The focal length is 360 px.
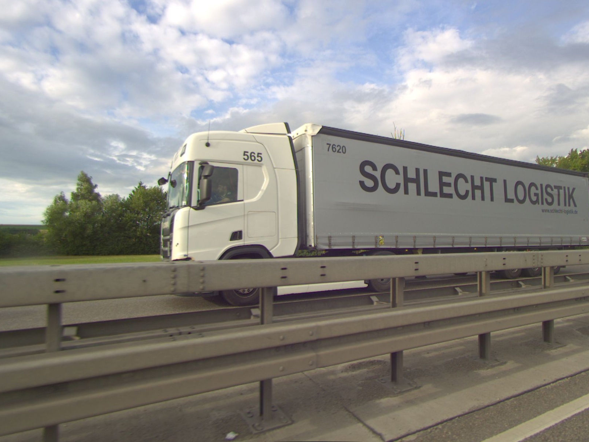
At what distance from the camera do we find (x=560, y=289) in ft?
13.2

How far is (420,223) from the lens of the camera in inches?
395

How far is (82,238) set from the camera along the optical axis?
66.2 m

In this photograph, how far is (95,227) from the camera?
67.7m

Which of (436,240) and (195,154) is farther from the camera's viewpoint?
(436,240)

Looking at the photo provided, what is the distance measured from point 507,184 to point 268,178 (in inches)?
349

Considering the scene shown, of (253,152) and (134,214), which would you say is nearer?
(253,152)

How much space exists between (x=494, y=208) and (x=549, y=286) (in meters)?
8.04

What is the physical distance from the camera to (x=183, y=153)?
7889 millimetres

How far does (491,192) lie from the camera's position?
11605 mm

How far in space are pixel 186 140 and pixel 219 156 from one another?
0.75m

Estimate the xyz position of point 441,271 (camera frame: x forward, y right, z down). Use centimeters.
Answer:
(350, 146, 48)

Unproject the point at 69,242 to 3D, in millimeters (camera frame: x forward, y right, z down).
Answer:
(66031, -39063, 3593)

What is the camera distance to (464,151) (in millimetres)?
11103

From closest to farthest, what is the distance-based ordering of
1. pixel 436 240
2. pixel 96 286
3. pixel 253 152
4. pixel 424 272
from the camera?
pixel 424 272, pixel 253 152, pixel 436 240, pixel 96 286

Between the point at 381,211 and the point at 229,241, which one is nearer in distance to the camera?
the point at 229,241

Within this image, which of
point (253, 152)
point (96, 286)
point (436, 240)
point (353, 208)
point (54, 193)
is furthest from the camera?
point (54, 193)

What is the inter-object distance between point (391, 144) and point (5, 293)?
10.9 metres

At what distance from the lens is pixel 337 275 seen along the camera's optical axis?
2.90 meters

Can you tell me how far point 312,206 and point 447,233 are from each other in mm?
4720

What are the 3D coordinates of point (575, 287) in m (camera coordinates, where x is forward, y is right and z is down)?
(4.16, 3.41, 0.77)

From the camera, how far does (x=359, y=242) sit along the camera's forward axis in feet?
29.4

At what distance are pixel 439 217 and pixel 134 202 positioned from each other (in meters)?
70.0
